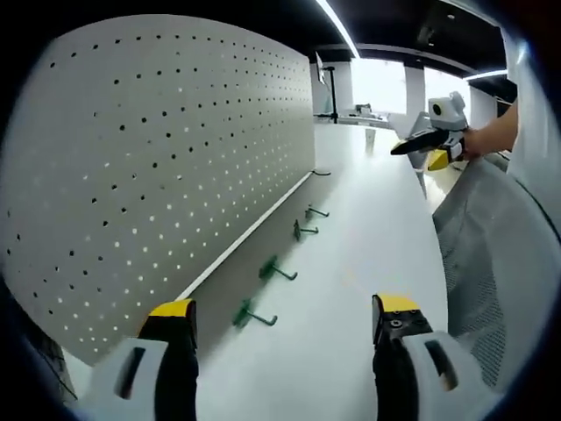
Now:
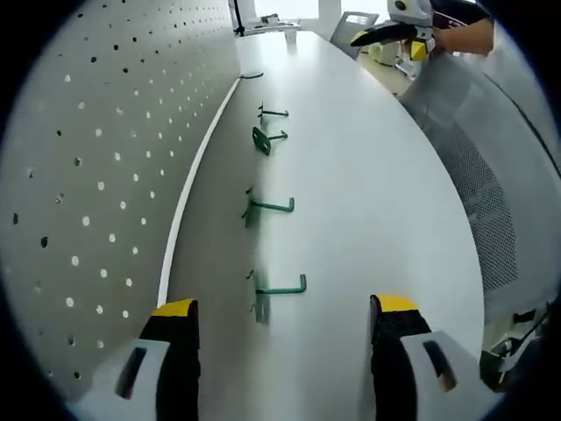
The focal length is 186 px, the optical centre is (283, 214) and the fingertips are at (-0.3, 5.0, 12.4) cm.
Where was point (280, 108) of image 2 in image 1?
[324, 209]
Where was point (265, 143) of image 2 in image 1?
[298, 232]
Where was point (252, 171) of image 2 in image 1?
[282, 247]
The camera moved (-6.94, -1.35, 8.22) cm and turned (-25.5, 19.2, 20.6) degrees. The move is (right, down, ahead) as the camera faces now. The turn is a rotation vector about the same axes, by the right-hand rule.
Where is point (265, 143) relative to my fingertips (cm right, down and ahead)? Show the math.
In image 1: (298, 232)
Lens distortion: small
With the camera's turn undone = (298, 232) rotated by (25.5, -19.2, -20.6) degrees = (224, 152)
Parallax in x = 224 - 265 = -41 px
Pixels from centre = 224 - 283 = -59 px
Depth = (focal length · move right - pixels from centre · move ahead) / parallax = (186 · (-6.94) - (-59) · 8.22) / (-41) = (-1290.84 - (-484.98)) / (-41) = -805.86 / (-41) = 19.7 cm
Right of the camera ≈ -2.0 cm
Down from the camera ≈ -7.9 cm
From the fingertips = (right, down, depth) - fingertips = (-2.0, -7.9, 19.7) - (-0.3, 5.0, 12.4) = (-1.7, -12.9, 7.3) cm
Would the fingertips close on that exact spot? no
